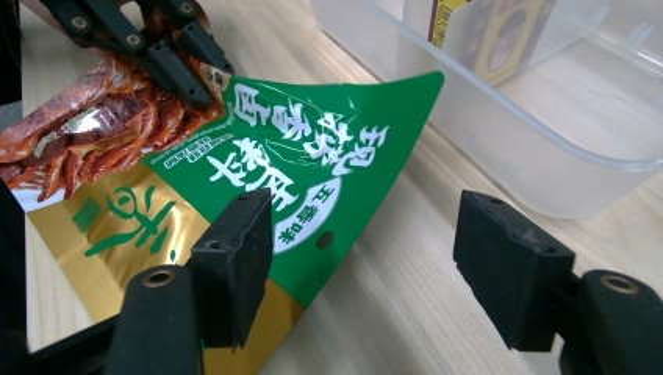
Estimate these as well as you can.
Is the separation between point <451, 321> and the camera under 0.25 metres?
Yes

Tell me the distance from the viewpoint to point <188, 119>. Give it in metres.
Approximately 0.196 metres

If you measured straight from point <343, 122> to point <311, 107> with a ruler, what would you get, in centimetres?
Approximately 2.0 centimetres

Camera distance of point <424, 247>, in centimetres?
Approximately 14.8 centimetres

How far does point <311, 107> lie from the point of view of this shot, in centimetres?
Approximately 17.8 centimetres

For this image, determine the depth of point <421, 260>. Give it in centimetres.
Approximately 14.5 centimetres

